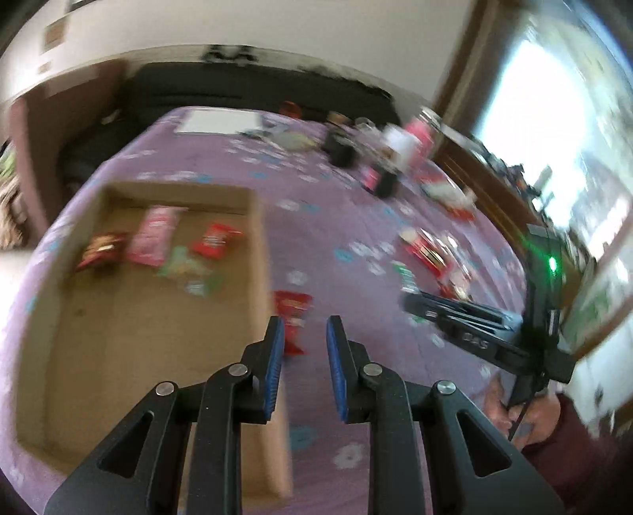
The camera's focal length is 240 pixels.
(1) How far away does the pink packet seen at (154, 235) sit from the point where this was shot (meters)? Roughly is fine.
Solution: 0.21 meters
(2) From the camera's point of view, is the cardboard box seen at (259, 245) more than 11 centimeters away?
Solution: yes
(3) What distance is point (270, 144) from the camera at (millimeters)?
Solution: 465 millimeters
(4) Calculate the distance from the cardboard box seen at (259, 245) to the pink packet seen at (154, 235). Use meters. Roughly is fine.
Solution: 0.11 meters
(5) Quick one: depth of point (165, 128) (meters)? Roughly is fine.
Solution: 0.41 meters
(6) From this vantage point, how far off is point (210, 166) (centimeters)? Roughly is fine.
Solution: 35 centimeters
